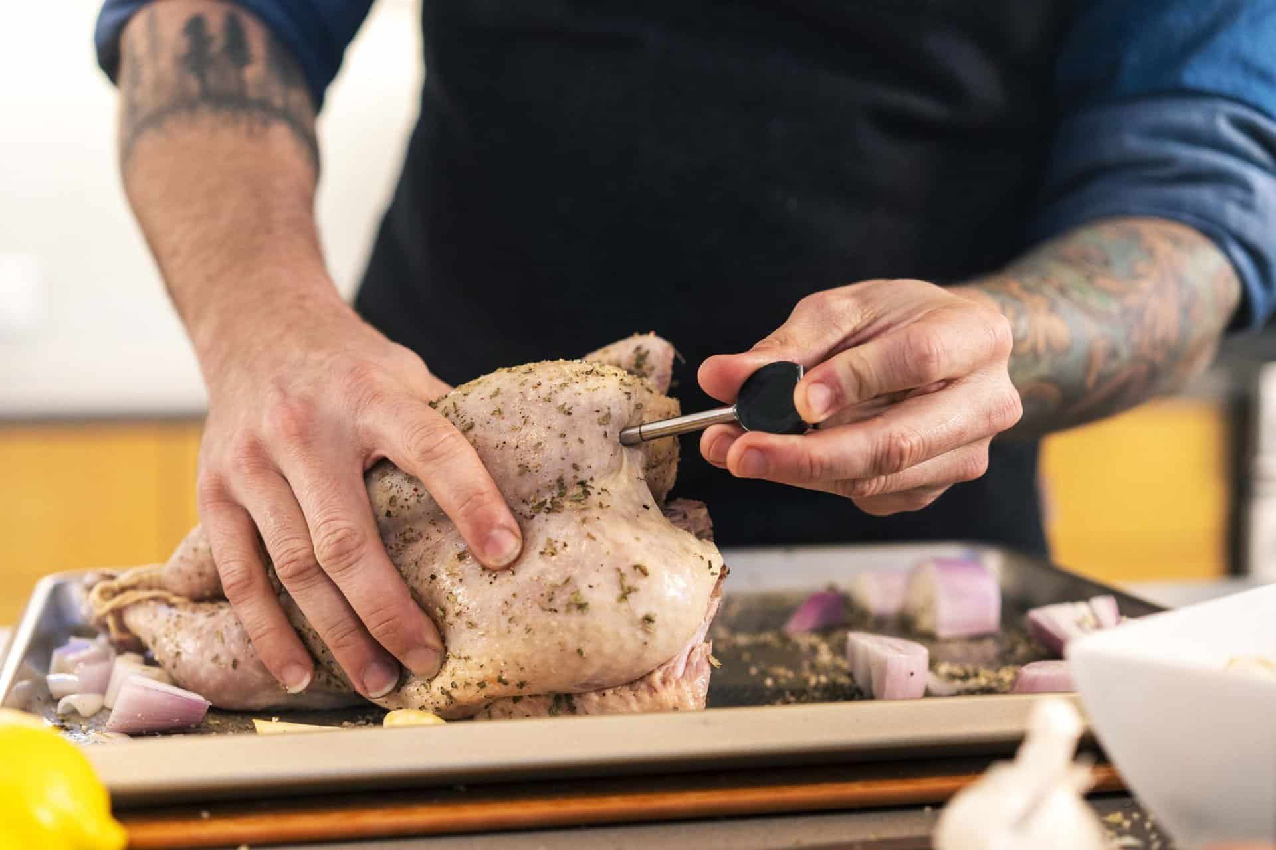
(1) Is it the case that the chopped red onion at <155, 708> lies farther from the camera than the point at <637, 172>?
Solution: No
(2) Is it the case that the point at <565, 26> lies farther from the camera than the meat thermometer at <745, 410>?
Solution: Yes
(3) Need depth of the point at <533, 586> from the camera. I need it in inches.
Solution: Roughly 31.6 in
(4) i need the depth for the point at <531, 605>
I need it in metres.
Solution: Roughly 0.801 m
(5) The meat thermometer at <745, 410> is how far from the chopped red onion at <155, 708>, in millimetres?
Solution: Roughly 304 mm
